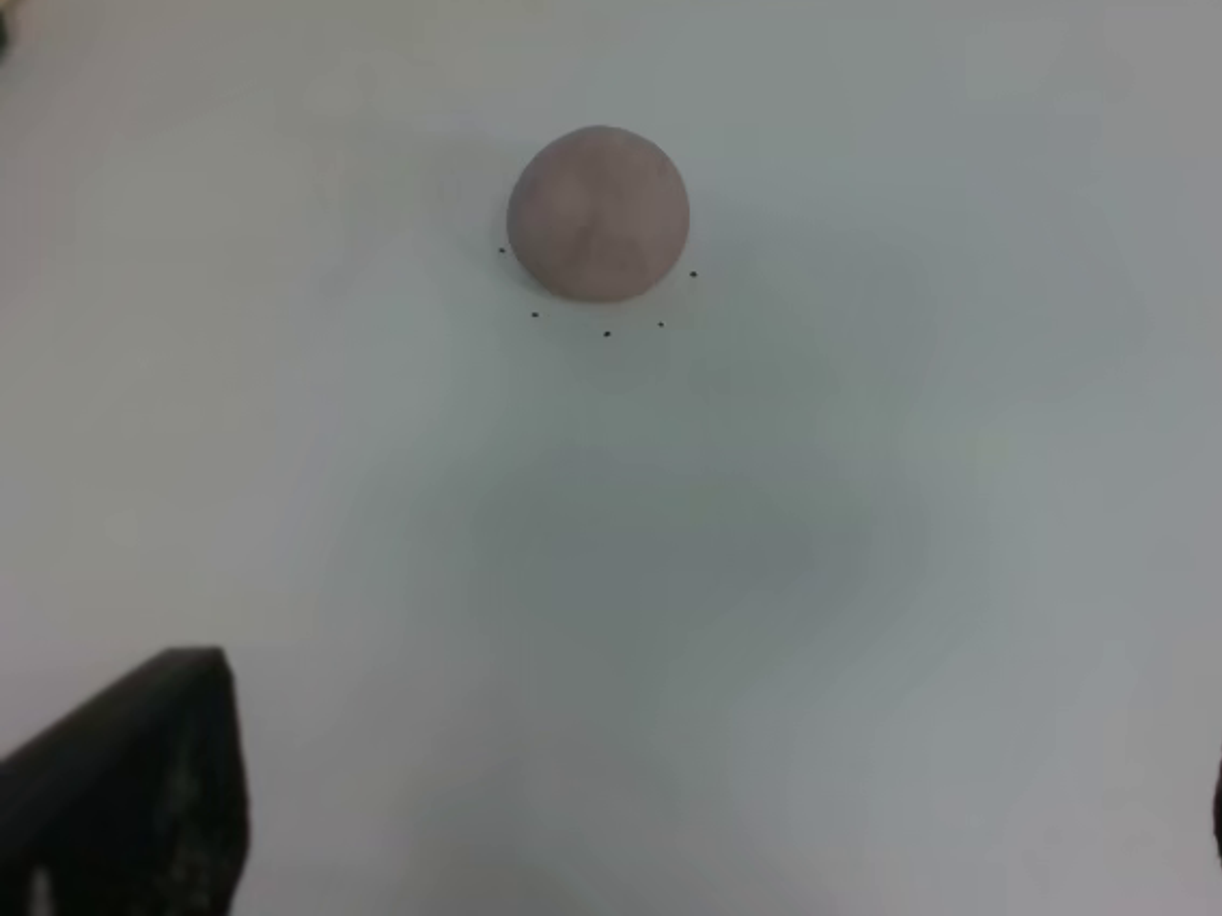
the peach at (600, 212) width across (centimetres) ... 7
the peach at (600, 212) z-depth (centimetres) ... 46
